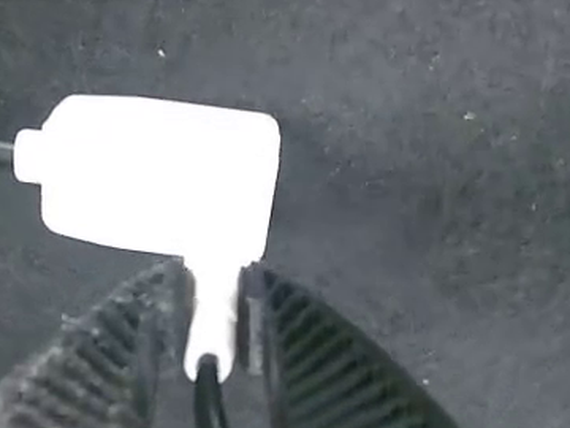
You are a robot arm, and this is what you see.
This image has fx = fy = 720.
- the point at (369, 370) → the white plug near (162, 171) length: 67 millimetres
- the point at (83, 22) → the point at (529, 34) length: 93 millimetres
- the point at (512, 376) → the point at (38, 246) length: 126 millimetres
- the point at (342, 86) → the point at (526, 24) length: 39 millimetres
